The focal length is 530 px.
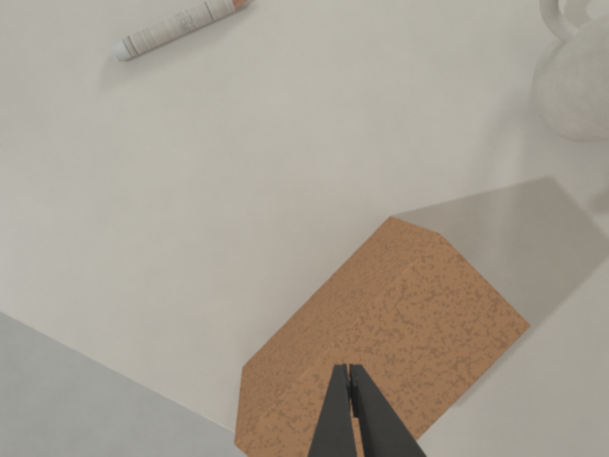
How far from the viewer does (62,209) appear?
0.325 m

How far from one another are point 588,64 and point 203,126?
0.220 metres

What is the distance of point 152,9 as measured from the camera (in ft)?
1.037

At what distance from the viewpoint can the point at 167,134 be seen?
325 millimetres

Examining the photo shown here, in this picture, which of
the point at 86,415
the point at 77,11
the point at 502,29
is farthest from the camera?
the point at 86,415

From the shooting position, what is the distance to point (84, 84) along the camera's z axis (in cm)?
31.8

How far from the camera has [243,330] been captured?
342 millimetres

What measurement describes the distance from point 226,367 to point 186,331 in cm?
3.5

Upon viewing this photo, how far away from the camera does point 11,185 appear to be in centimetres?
32.1

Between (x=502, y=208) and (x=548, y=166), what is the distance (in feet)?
0.134

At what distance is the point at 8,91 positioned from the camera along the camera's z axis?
315 millimetres

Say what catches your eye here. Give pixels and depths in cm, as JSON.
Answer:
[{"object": "box", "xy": [384, 327], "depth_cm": 24.5}]

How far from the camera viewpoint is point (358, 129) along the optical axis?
1.094ft

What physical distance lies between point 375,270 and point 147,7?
207mm

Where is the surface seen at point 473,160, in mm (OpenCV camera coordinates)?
(110, -44, 341)

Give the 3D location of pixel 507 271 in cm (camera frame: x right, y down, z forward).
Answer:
(13.6, 2.9, 35.1)

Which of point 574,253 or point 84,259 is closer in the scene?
point 84,259

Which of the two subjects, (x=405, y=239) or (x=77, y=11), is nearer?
(x=405, y=239)
